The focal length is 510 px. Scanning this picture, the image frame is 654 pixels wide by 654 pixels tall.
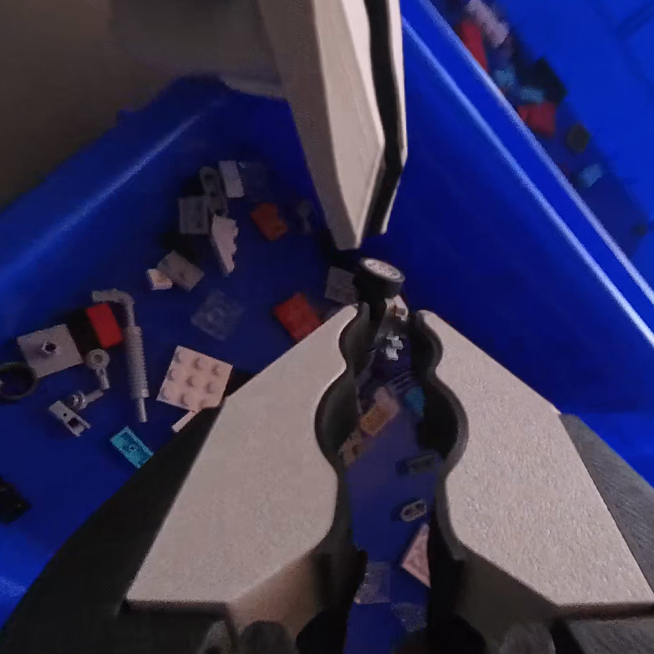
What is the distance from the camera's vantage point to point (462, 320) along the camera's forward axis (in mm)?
263

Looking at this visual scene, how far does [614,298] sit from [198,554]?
19.2 centimetres

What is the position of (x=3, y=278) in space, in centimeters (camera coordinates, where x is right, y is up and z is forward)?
(-9.1, 1.3, 16.4)

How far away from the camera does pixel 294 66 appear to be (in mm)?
112

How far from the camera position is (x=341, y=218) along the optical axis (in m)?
0.129

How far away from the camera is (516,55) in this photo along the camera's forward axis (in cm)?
34.6

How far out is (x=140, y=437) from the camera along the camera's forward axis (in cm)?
21.2

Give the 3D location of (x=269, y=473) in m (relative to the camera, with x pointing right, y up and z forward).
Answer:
(-0.008, -0.024, 0.083)

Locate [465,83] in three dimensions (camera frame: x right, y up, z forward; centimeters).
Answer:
(5.3, 8.9, 19.1)

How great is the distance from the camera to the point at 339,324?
12.3 centimetres

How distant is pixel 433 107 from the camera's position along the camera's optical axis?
0.607 ft

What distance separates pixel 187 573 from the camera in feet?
0.223

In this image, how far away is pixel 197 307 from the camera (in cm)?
23.2

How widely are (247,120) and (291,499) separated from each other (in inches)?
7.79
